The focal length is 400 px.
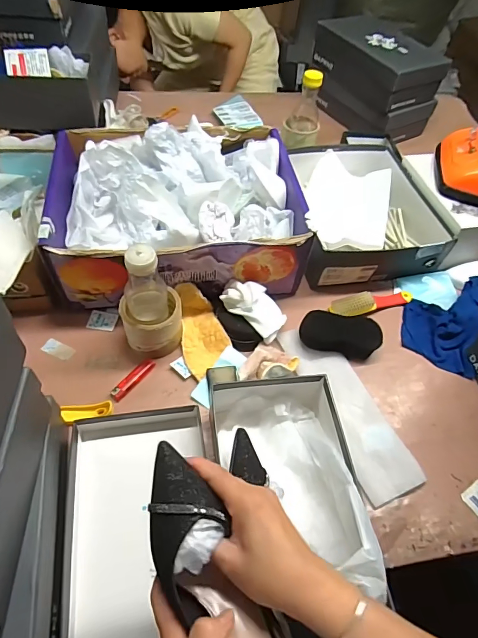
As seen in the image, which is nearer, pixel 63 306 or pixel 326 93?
pixel 63 306

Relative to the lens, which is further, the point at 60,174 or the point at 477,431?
the point at 60,174

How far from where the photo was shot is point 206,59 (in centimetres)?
137.6

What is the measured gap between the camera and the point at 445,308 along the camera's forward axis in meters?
0.703

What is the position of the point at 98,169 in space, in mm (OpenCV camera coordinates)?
(-240, -255, 692)

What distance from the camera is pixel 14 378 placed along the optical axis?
0.386 m

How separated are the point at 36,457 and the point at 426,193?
2.547 ft

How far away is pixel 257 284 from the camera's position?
0.656 meters

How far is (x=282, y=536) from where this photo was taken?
0.317 m

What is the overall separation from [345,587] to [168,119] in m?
1.040

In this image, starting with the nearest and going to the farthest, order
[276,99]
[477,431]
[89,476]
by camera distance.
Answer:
[89,476] → [477,431] → [276,99]

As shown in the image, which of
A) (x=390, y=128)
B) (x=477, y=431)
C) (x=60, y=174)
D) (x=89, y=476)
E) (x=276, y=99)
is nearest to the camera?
(x=89, y=476)

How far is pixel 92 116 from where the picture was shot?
2.565ft

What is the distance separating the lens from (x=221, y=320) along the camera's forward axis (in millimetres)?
650

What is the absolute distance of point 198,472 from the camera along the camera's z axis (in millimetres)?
347

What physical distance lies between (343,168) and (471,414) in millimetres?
551

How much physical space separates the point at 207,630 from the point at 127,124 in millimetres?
949

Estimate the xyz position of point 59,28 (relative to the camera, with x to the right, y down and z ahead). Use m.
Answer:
(-0.358, -0.578, 0.806)

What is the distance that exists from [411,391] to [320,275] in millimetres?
241

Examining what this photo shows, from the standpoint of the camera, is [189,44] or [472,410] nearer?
[472,410]

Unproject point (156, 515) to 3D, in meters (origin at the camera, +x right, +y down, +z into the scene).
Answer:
(-0.067, 0.159, 0.329)

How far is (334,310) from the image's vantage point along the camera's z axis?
71.0 cm

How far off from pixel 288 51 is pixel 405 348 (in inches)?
93.82
